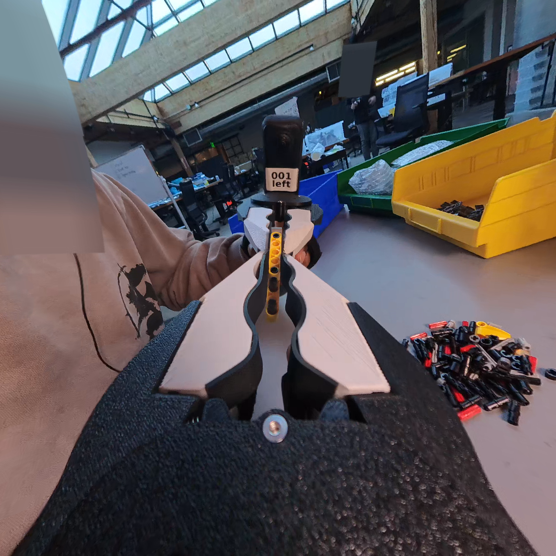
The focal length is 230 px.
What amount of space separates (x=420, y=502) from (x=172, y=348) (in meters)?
0.07

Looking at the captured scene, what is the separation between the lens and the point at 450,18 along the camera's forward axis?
492.3 cm

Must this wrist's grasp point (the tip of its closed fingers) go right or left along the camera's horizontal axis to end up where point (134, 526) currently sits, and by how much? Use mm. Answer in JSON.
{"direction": "left", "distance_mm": 24}

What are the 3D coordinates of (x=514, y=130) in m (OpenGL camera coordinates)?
(0.404, 0.252, -0.399)

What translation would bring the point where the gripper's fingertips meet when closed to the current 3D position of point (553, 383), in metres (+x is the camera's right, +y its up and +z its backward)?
(0.193, -0.089, -0.011)

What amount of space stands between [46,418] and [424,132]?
402.6cm

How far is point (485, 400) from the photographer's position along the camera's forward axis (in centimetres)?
16.7

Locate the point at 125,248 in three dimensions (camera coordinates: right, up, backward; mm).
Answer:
(-215, 41, -328)

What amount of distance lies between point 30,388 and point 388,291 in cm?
36.4

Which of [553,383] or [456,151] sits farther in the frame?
[456,151]

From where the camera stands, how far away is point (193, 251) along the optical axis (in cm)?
42.6

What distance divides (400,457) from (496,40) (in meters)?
7.46

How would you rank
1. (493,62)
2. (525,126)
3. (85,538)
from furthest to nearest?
1. (493,62)
2. (525,126)
3. (85,538)

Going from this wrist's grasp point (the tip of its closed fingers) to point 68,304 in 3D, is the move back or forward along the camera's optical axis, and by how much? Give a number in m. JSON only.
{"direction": "forward", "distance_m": 0.074}

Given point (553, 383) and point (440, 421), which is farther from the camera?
point (553, 383)

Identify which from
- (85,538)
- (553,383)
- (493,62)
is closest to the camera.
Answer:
(85,538)

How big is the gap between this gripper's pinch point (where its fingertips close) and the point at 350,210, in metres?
0.55

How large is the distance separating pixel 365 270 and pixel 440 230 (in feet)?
0.37

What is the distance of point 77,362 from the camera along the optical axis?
0.21 meters

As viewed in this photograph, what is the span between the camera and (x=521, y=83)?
13.465 ft

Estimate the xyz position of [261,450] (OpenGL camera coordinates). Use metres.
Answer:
(-0.003, -0.036, -0.048)

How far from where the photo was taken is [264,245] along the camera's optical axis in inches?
7.12

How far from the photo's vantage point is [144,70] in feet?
14.57

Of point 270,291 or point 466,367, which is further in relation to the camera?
point 466,367

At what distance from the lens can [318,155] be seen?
245.8 cm

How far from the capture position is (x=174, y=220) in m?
3.69

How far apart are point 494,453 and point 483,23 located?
7685 millimetres
